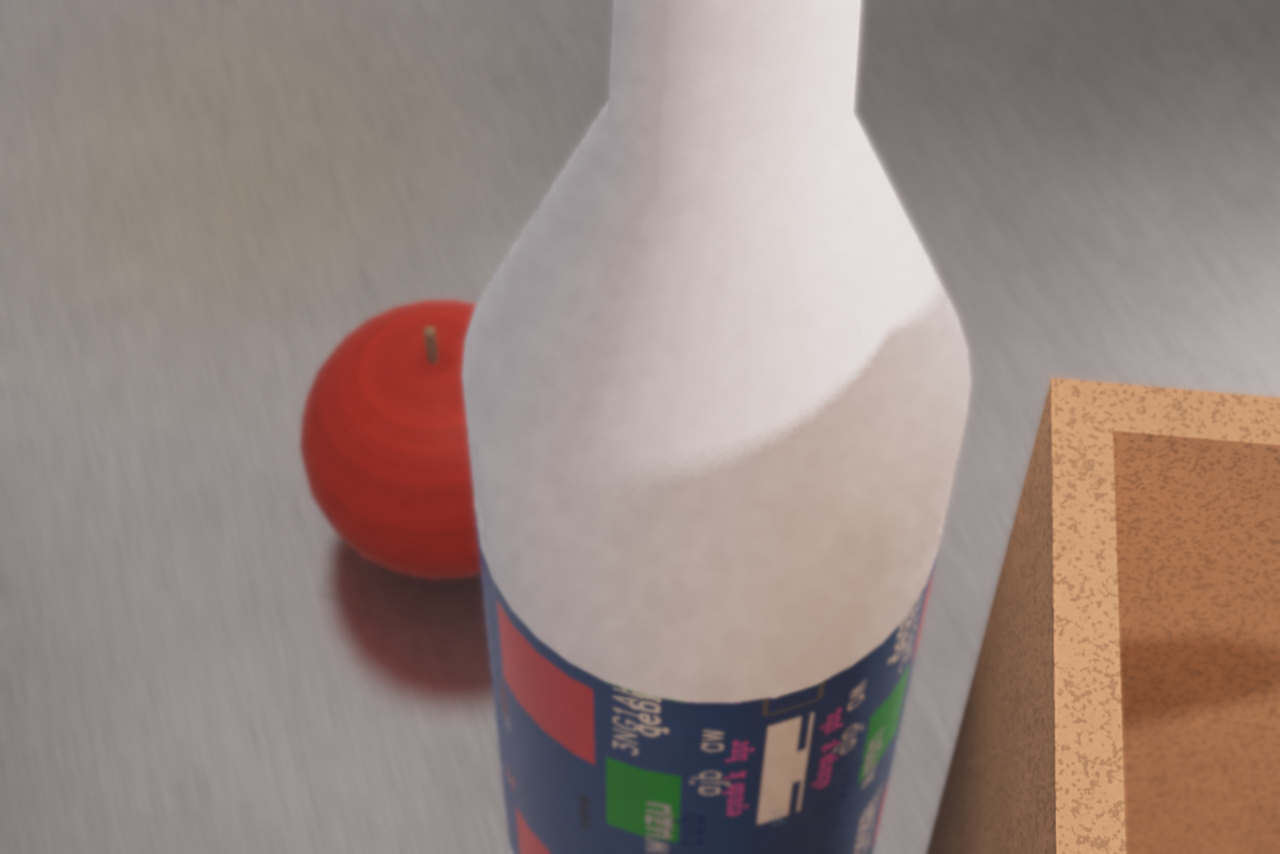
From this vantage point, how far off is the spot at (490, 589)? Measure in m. 0.345
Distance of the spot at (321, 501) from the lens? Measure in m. 0.490
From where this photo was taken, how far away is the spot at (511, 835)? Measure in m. 0.423
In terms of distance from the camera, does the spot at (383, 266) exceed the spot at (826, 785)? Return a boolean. true
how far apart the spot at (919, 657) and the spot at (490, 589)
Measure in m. 0.185
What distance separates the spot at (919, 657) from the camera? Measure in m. 0.504
